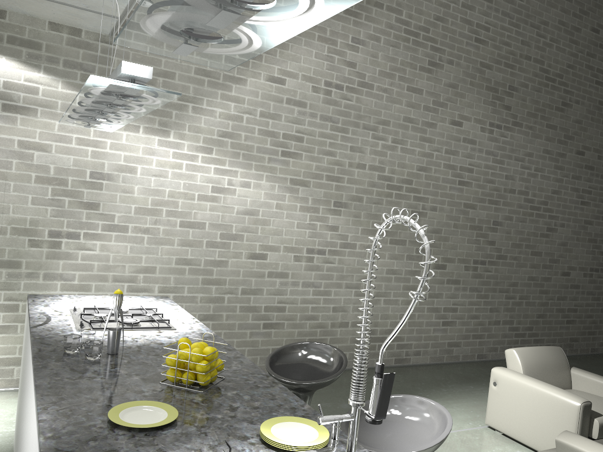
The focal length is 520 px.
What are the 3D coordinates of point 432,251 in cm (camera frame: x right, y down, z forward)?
(158, 30, 628)

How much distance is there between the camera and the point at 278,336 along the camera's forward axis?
5.37 m

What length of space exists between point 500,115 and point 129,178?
15.3 feet

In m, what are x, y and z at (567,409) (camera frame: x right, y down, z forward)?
(1.97, 1.36, 3.86)

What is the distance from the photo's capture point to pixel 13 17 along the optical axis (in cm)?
405

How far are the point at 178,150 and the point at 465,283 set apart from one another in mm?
3942

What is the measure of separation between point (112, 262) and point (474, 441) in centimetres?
337

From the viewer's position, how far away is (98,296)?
3519mm

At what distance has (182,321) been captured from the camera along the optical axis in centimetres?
306

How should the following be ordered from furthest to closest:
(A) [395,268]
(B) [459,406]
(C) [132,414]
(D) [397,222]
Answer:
(A) [395,268], (B) [459,406], (C) [132,414], (D) [397,222]

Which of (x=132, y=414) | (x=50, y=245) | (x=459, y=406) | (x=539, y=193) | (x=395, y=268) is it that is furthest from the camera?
(x=539, y=193)

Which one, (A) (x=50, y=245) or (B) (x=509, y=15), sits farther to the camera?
(B) (x=509, y=15)

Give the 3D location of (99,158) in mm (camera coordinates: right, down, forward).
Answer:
(-1709, -571, 4424)

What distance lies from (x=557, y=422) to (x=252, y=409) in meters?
3.07

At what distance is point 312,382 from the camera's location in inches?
106

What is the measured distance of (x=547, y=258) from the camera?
7.32 metres

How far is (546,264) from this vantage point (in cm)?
731

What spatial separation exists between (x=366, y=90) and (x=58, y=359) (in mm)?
4398

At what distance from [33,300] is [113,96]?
72.5 inches

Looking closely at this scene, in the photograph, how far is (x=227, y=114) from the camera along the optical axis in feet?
16.2

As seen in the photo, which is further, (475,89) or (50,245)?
(475,89)

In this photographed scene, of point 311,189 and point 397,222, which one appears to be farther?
point 311,189

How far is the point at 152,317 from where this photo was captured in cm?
292
